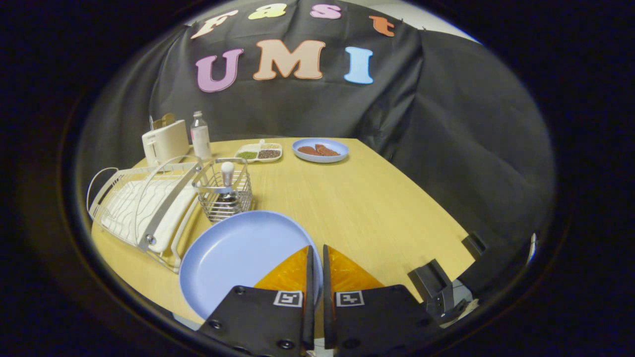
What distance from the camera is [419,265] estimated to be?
20.5 centimetres

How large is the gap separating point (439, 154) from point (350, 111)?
576 millimetres

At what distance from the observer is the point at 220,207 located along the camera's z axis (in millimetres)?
231

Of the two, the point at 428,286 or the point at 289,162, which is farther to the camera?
the point at 289,162

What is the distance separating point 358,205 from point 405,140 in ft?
2.70

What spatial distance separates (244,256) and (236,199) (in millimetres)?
117

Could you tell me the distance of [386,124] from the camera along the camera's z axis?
32.89 inches

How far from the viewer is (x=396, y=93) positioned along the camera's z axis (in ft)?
2.43

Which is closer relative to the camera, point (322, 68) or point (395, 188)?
point (395, 188)

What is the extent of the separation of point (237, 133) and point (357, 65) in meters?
0.79

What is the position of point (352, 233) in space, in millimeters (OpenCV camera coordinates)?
(58, 98, 269)

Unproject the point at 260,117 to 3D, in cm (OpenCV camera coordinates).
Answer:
(-30.4, -39.5, 73.2)

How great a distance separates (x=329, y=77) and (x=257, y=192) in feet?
2.46

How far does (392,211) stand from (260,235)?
27.1 centimetres

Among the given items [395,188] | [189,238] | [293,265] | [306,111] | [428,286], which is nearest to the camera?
[293,265]

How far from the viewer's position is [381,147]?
88.7 cm

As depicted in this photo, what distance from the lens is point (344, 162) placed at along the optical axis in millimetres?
524

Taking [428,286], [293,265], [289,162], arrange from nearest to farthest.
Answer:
[293,265]
[428,286]
[289,162]

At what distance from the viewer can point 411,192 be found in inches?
15.86

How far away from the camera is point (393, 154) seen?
98.5cm

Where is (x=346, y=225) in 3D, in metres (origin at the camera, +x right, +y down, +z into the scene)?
(0.048, 0.086, 0.285)

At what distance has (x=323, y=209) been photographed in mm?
317

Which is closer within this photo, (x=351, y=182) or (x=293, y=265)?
(x=293, y=265)
